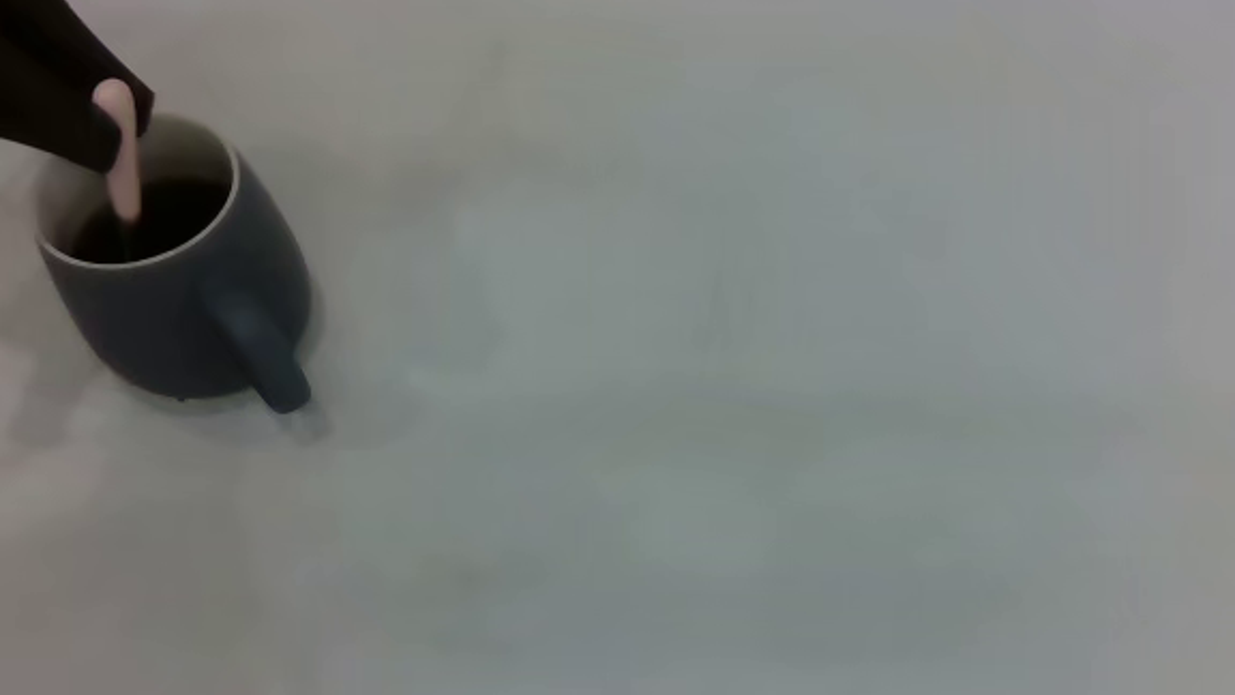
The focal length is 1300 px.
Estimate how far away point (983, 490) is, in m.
0.536
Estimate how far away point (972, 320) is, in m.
0.577
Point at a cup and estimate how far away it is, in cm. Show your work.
Position in the image: (194, 320)
Edges: (79, 328), (288, 232)
Span in the image = sqrt((288 - 79)**2 + (328 - 232)**2) = 230 px
Physical span ~ 9.1 cm
Distance = focal length * physical span / span in the image = 1300 * 9.1 / 230 = 51.4 cm
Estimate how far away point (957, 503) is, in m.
0.533
